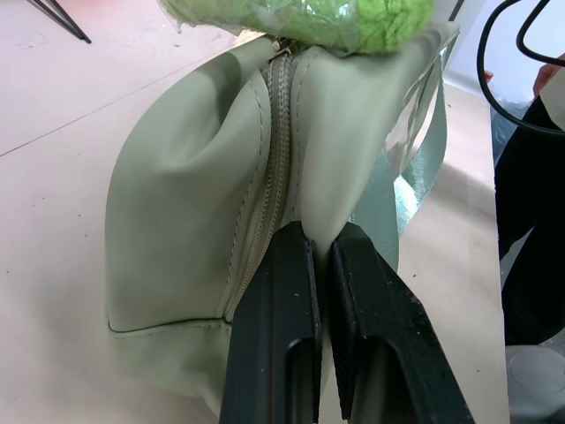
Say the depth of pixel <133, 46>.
About 41.6 centimetres
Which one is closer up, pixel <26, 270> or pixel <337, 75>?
Pixel <337, 75>
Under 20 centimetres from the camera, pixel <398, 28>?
Yep
